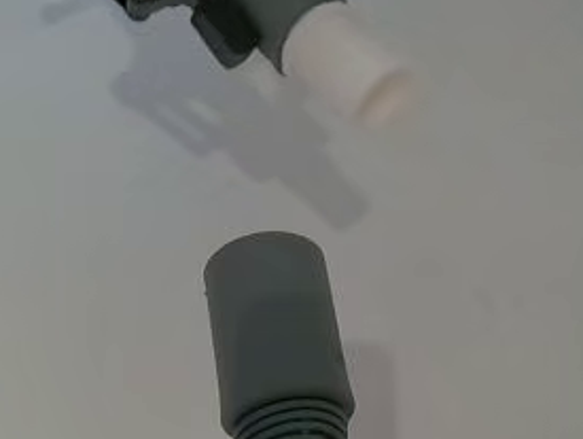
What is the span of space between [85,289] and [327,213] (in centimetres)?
11.7

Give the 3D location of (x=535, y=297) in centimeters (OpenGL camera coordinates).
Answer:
(10.9, -3.6, -37.4)

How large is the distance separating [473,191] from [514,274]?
0.048 m

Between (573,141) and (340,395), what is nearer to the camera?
(340,395)

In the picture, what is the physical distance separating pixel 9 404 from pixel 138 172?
0.132 metres

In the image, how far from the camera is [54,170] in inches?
15.31

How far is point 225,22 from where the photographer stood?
223 millimetres

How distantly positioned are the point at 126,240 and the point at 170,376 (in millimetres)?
70

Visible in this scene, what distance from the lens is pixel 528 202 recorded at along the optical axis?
1.332 feet

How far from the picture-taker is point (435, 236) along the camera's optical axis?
391 mm

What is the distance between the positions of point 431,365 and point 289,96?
0.532ft

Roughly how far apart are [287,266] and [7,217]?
228 millimetres

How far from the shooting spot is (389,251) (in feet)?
1.262

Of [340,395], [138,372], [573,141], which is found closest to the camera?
[340,395]

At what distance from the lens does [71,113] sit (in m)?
0.412

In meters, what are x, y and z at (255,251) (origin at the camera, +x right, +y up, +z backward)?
(-0.008, -0.007, -0.178)

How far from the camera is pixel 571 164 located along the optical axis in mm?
421

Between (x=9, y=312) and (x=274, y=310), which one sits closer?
(x=274, y=310)

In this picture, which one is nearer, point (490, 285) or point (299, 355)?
point (299, 355)

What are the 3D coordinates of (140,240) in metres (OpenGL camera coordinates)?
(-0.068, -0.010, -0.373)

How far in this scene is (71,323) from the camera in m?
0.340

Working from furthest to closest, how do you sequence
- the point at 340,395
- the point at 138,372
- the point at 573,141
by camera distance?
the point at 573,141
the point at 138,372
the point at 340,395

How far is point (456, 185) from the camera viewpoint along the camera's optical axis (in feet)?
1.342
